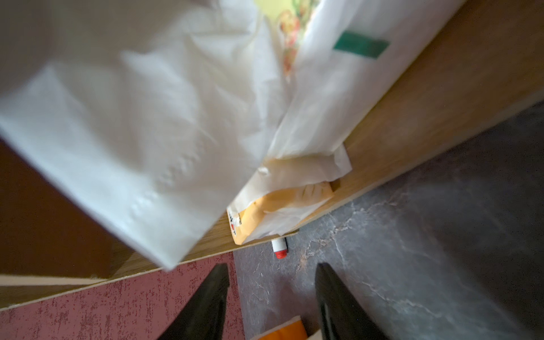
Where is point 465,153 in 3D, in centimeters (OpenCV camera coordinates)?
(8.1, -0.5, 7.8)

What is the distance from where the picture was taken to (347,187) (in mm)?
110

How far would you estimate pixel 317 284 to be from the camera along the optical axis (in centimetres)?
8.8

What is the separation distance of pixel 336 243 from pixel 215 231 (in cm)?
10.6

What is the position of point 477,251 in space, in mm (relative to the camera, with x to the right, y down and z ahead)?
(84, 32, 77)

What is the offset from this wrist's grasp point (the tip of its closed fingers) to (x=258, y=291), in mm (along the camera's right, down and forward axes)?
(-19, 163, 254)

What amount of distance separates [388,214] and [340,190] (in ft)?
0.10

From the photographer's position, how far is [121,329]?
1.503ft

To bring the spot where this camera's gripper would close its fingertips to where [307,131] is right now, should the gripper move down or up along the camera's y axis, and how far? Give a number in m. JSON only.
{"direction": "up", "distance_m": 0.065}

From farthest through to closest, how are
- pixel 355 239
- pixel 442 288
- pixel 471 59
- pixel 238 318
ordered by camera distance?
pixel 238 318 → pixel 355 239 → pixel 442 288 → pixel 471 59

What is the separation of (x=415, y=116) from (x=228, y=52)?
0.07m

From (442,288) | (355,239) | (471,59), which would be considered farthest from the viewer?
(355,239)

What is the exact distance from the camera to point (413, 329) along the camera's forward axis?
3.99 inches

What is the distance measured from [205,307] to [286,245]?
172 mm

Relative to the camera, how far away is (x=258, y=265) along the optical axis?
339 millimetres

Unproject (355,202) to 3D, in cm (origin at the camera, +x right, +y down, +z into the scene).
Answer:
(6.0, 2.3, 13.2)

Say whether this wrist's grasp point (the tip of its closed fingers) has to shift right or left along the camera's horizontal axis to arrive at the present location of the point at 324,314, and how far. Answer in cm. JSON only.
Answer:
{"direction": "right", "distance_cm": 2.2}

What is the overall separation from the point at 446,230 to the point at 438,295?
0.099 feet

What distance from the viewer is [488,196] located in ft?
0.24

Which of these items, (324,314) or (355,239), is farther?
(355,239)

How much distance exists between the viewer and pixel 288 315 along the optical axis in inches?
9.48

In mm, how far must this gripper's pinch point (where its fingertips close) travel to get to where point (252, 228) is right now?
35

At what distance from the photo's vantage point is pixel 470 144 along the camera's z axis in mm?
76

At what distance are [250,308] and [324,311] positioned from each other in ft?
1.35

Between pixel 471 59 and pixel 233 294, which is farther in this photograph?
pixel 233 294

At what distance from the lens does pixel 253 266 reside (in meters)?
0.37
